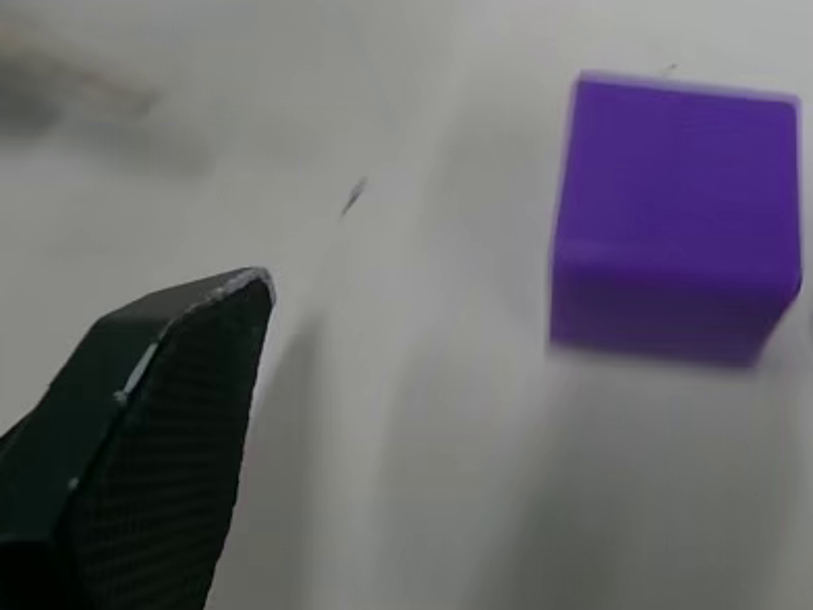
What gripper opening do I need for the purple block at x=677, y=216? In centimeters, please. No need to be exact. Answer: 3 cm
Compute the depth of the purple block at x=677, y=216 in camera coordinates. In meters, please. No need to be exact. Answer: 0.09 m
